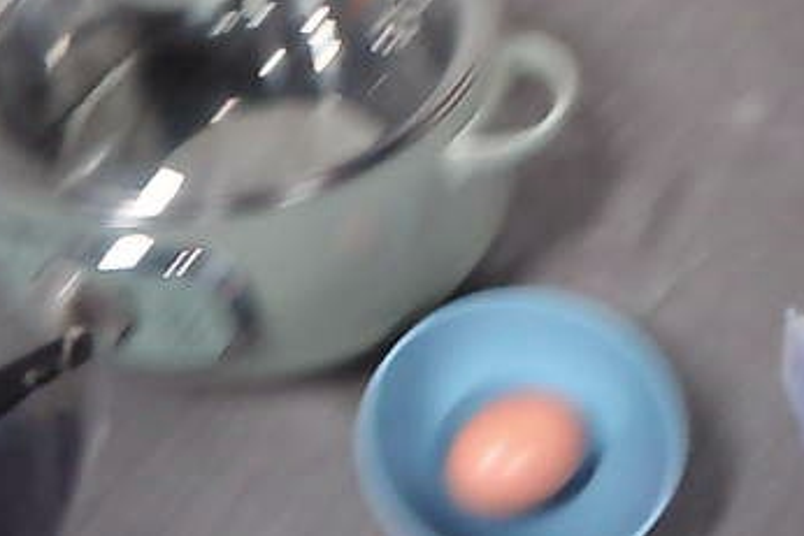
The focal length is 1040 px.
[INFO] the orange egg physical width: 5.7 centimetres
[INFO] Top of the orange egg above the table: 3.8 centimetres
